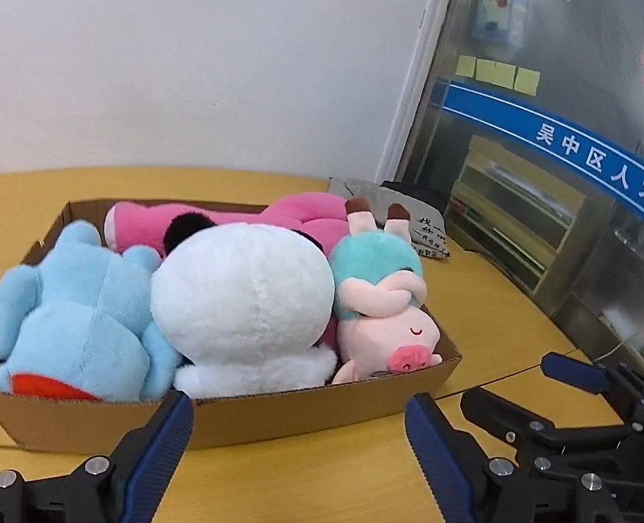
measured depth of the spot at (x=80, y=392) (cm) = 18.4
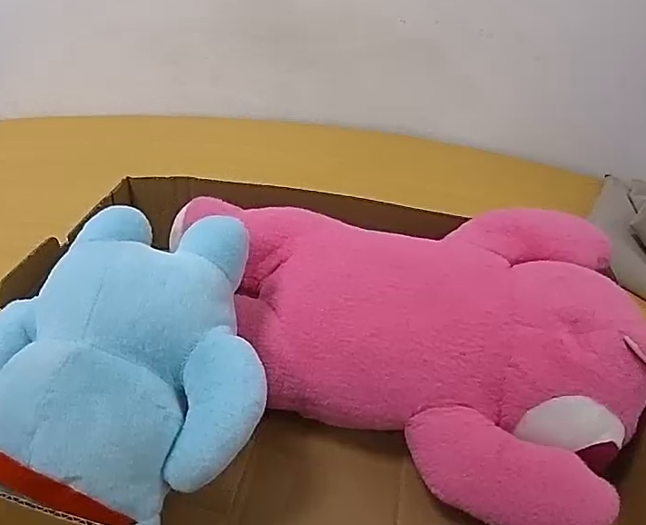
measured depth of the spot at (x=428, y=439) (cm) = 31.5
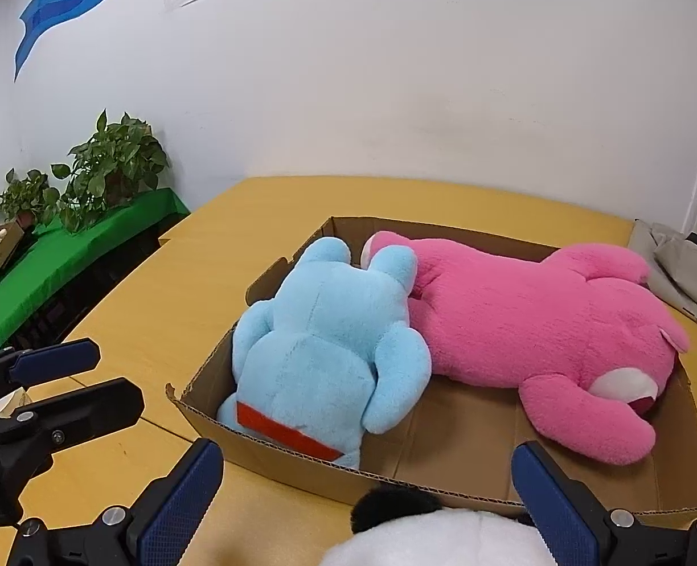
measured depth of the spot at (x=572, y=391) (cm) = 24.8
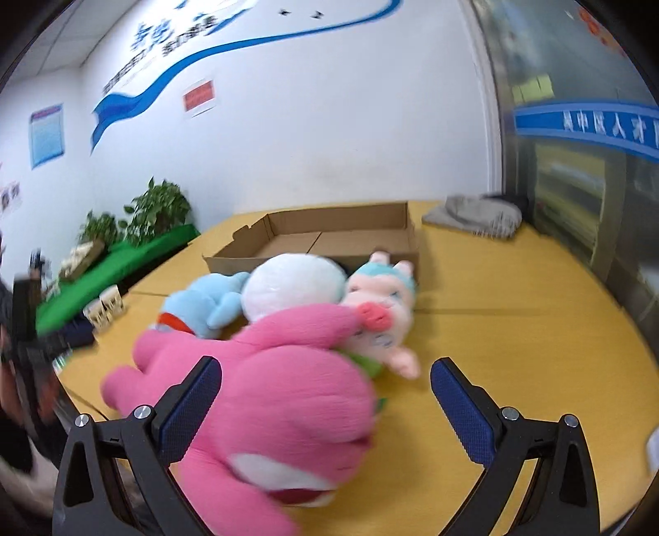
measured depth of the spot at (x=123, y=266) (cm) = 99.5
